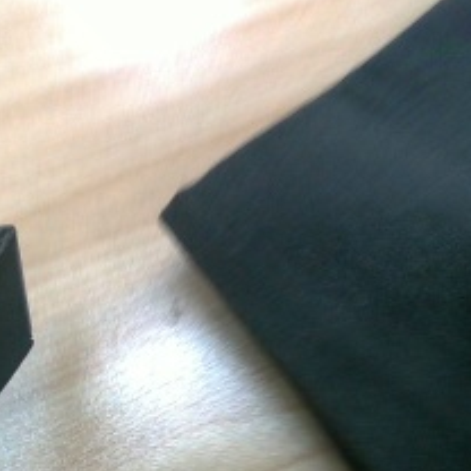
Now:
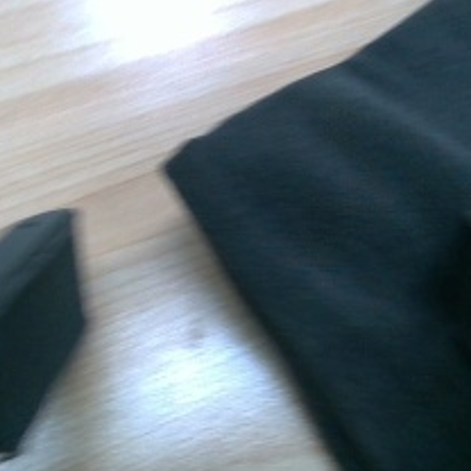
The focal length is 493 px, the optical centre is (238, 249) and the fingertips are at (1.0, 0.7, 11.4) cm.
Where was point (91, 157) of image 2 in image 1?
[80, 155]
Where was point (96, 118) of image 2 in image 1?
[83, 120]
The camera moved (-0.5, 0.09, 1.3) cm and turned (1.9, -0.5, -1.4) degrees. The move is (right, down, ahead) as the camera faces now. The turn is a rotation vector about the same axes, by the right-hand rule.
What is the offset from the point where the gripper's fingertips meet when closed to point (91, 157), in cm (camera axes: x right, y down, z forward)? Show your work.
In image 1: (80, 155)
Lens distortion: small, but the point shifts too little to triangulate reliably
Depth ≈ 12.2 cm
Right of the camera = (x - centre x) · depth / focal length = (91 - 238) · 12.2 / 493 = -3.6 cm
Down from the camera = (y - centre y) · depth / focal length = (157 - 249) · 12.2 / 493 = -2.3 cm
Offset = (right, down, depth) - fingertips = (-3.6, -2.3, 12.2) - (1.0, 0.7, 11.4) = (-4.6, -3.0, 0.8) cm
Would the fingertips close on that exact spot? no
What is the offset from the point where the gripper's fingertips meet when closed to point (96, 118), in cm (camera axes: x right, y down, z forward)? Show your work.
In image 1: (83, 120)
Lens distortion: small
Corrected for the turn = (83, 120) rotated by (-1.9, 0.5, 1.4) degrees = (92, 134)
Disparity in y = 134 - 118 = 16 px
Pixels from centre = 134 - 249 = -115 px
Depth = (focal length · move down - pixels from centre · move ahead) / disparity = (493 · 0.09 - (-115) · 1.3) / 16 = (44.37 - (-149.5)) / 16 = 193.87 / 16 = 12.1 cm
Right of the camera = (x - centre x) · depth / focal length = (96 - 238) · 12.1 / 493 = -3.5 cm
Down from the camera = (y - centre y) · depth / focal length = (118 - 249) · 12.1 / 493 = -3.2 cm
Offset = (right, down, depth) - fingertips = (-3.5, -3.2, 12.1) - (1.0, 0.7, 11.4) = (-4.5, -3.9, 0.7) cm
Would the fingertips close on that exact spot? no
